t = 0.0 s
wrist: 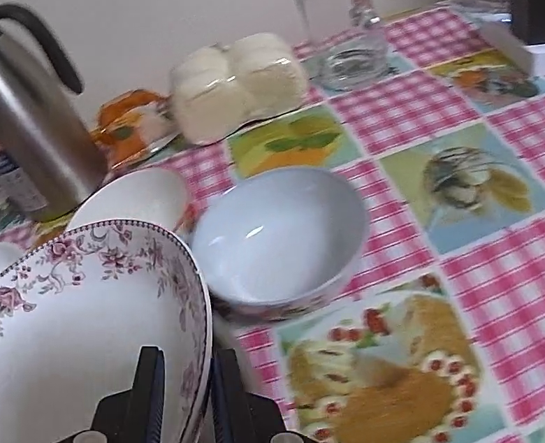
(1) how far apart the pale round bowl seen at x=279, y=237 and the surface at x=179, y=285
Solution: 15.4cm
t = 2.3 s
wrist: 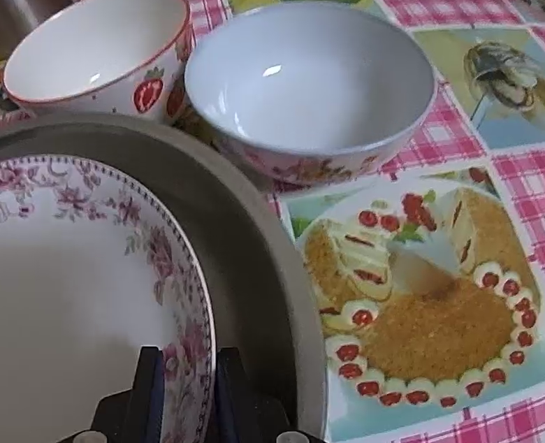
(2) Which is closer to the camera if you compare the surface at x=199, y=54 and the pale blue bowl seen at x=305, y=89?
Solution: the surface at x=199, y=54
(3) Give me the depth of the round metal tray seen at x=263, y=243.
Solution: 13.3cm
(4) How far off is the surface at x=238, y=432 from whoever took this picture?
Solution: 8.1cm
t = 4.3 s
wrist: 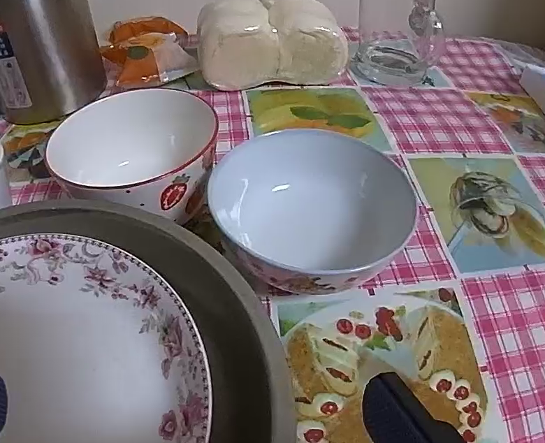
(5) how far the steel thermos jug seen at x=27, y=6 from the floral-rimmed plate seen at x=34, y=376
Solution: 32.6cm
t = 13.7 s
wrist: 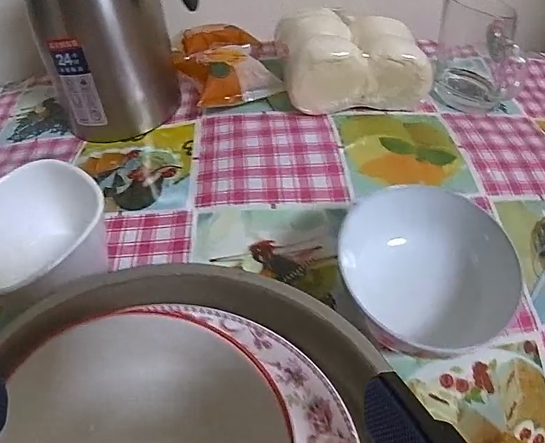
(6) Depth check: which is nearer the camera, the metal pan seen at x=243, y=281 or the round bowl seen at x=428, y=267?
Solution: the metal pan
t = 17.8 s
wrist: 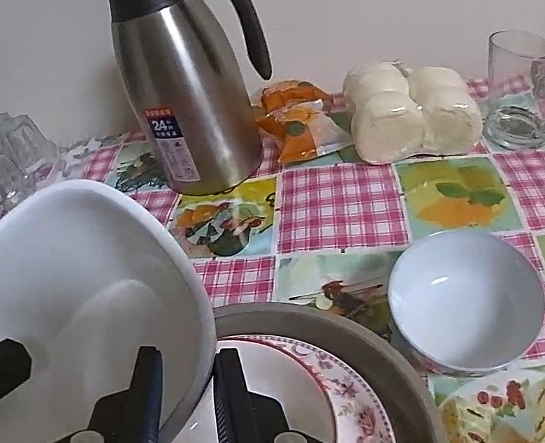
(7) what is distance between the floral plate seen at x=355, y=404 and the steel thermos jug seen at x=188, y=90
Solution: 32.2cm
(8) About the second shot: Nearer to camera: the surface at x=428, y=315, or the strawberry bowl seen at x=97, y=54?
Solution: the surface at x=428, y=315
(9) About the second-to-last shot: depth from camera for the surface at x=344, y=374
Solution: 18.6cm
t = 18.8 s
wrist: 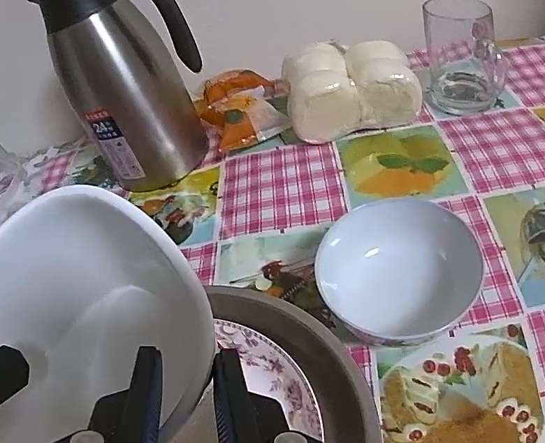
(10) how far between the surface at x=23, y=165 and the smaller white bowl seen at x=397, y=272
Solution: 63.2cm
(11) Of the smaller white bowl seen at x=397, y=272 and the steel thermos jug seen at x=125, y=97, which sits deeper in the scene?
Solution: the steel thermos jug
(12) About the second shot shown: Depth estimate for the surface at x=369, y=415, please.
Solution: 15.4cm
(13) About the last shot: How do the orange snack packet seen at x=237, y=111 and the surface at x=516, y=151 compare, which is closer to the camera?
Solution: the surface at x=516, y=151
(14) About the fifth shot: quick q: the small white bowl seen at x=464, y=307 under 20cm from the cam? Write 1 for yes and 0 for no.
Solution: 0
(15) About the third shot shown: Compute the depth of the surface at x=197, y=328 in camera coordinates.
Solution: 16.7cm
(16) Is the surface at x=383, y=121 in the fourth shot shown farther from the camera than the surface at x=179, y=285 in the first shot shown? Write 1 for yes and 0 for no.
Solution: 1
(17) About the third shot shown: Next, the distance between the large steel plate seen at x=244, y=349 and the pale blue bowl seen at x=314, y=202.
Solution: 13.1cm
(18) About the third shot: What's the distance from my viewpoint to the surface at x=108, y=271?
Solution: 19.3cm
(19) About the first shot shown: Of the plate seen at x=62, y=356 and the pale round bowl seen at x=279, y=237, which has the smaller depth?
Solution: the plate
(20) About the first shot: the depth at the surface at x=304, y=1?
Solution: 41.5cm
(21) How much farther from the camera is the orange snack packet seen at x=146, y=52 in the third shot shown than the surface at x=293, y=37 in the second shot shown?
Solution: 17.8cm
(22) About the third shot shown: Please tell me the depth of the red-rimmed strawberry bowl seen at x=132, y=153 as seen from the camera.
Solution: 30.3cm
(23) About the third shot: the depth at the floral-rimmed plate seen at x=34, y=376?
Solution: 17.2cm
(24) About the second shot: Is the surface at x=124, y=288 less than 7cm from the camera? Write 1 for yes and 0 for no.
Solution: 0
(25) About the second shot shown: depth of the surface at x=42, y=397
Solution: 13.5cm
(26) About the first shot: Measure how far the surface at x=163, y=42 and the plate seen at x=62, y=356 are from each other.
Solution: 50.2cm
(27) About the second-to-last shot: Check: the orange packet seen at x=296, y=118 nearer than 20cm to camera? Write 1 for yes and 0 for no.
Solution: 0
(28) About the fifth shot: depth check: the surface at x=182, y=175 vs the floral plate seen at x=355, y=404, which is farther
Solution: the surface at x=182, y=175
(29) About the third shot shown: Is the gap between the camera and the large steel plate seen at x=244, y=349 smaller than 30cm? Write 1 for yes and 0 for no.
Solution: 1
